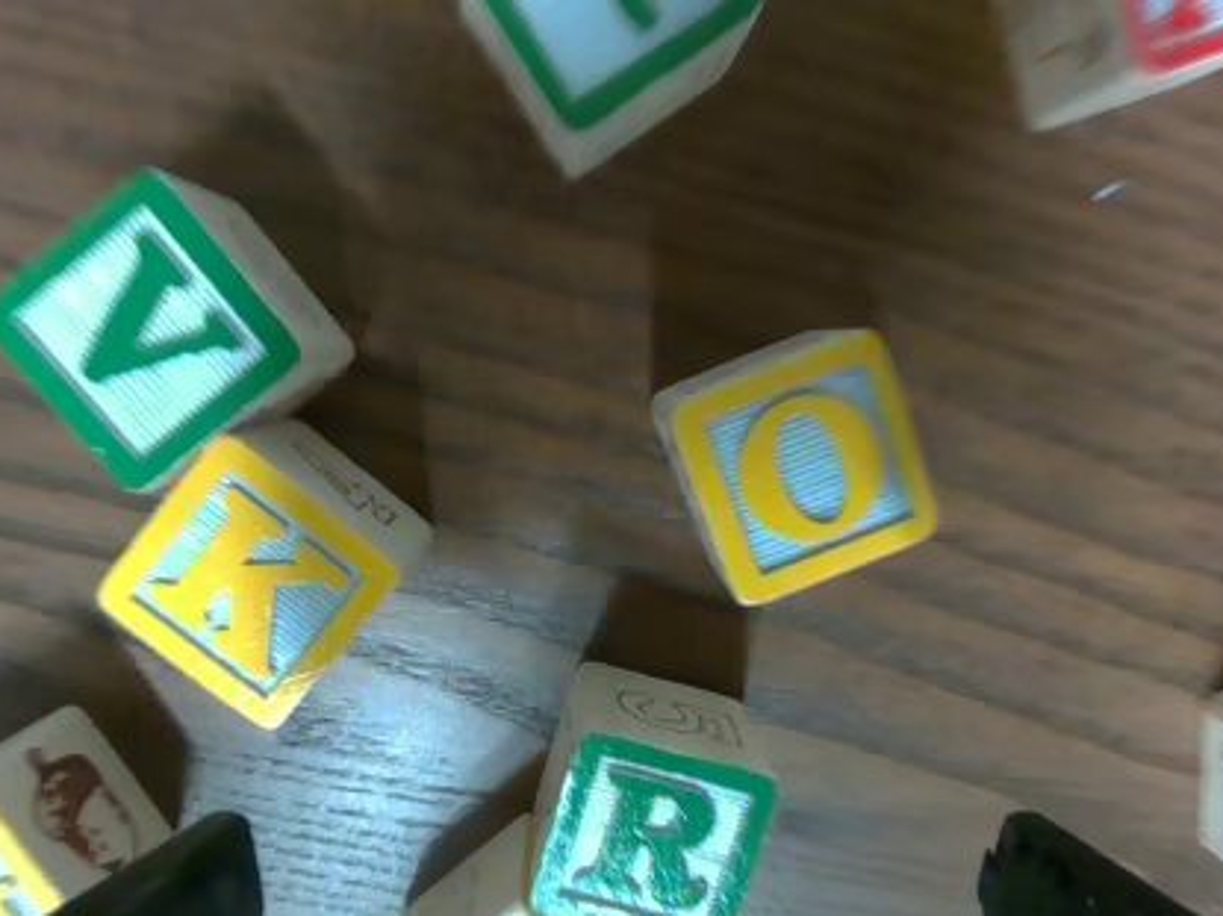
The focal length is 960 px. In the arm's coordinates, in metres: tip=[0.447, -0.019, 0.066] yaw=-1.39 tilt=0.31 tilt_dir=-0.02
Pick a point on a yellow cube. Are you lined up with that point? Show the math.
Yellow cube: pixel (788, 431)
Spot straight below the gripper: (588, 729)
Error right in the image ≈ 0.025 m
Error up in the image ≈ 0.042 m
Image right, in the arm's axes = (cos(yaw), sin(yaw)) = (cos(-1.39), sin(-1.39)) = (0.180, -0.984)
Image up, in the arm's axes = (-sin(yaw), cos(yaw)) = (0.984, 0.180)
Move = error right · image right + error up · image up = 0.025 · (0.180, -0.984) + 0.042 · (0.984, 0.180) = (0.046, -0.017) m
Target = tip + move = (0.447, -0.019) + (0.046, -0.017) = (0.493, -0.036) m
Distance to move = √(0.046² + (-0.017)²) = 0.049 m
Lined up (within 0.02 m)? 0.049 ≥ 0.02, so no
